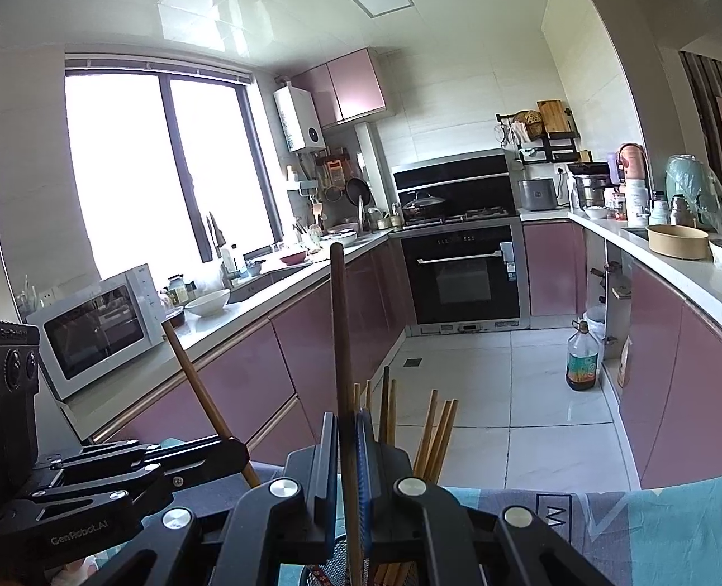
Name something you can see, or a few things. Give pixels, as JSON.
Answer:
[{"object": "darker chopstick", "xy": [339, 332]}]

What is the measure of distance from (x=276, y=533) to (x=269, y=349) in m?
1.10

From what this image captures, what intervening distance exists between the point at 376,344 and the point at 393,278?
552mm

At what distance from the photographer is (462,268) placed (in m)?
2.22

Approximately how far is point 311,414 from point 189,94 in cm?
198.0

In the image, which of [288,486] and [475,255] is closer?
[288,486]

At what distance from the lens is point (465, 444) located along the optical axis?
1.30 m

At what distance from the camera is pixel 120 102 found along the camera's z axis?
4.023 feet

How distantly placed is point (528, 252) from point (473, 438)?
1.26 m

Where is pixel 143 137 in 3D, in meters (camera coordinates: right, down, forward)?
(-1.091, -0.852, 1.387)

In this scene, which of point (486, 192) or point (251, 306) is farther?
point (486, 192)

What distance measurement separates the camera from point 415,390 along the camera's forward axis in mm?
1816

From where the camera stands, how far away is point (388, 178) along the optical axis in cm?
268.1

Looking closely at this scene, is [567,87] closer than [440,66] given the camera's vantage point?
Yes

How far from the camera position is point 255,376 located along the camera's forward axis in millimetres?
1019

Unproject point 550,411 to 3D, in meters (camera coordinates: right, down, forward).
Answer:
(0.880, 0.512, 1.334)

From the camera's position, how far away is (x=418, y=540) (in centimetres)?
5.8

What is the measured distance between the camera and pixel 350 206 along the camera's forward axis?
2695 mm
